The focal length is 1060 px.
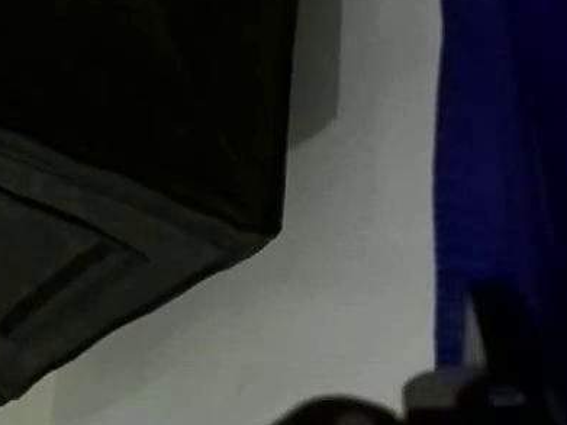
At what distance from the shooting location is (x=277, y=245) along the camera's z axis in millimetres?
1032

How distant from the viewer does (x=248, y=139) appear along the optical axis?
0.84 m

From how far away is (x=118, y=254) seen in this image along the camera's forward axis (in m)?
0.89

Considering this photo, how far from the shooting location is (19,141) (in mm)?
734

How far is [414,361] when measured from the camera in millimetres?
804

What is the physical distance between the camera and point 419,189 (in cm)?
87.7

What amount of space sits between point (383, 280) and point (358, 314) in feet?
0.12

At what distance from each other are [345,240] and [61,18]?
31.0 centimetres

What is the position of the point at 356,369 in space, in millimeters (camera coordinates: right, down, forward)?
(60, 128, 863)

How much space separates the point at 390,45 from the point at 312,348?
0.954ft

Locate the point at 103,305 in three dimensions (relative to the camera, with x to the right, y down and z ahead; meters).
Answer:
(-0.155, 0.082, 0.949)

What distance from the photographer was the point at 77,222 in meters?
0.85

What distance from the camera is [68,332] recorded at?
3.298 feet

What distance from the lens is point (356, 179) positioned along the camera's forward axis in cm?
96.1

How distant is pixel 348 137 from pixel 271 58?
138mm

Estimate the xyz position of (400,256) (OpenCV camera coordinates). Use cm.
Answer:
(9.7, 3.6, 86.3)

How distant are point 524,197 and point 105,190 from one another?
648 millimetres
